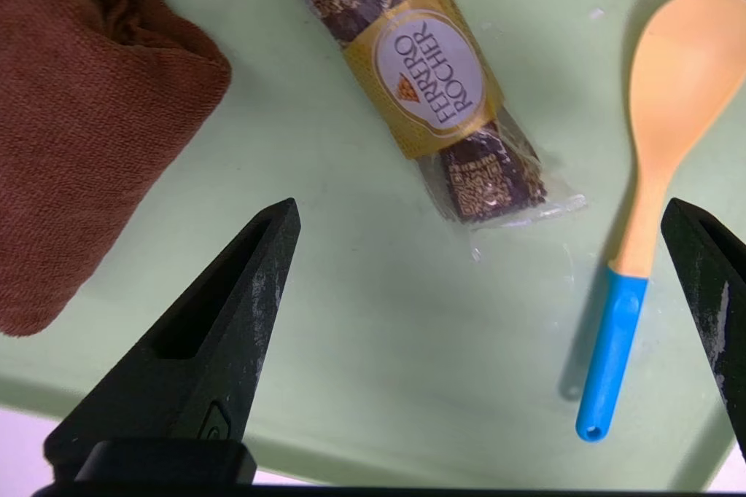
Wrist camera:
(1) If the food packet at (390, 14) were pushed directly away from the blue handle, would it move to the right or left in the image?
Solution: left
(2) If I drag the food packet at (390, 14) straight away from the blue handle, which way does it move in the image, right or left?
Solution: left
